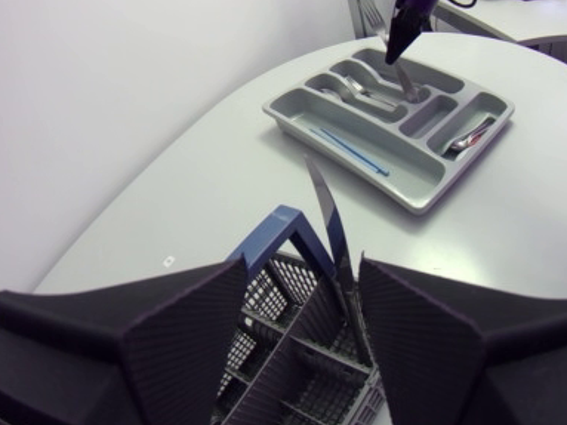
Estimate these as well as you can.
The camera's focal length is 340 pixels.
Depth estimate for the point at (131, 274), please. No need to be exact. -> 0.50 m
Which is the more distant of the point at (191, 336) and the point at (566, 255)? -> the point at (566, 255)
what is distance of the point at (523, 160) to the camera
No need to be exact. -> 0.40 m
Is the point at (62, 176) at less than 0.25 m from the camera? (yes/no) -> no
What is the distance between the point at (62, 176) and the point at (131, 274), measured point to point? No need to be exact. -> 0.27 m
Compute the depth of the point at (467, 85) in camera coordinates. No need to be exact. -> 0.48 m
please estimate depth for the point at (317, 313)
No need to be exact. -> 0.27 m
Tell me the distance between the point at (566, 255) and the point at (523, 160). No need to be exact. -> 0.17 m
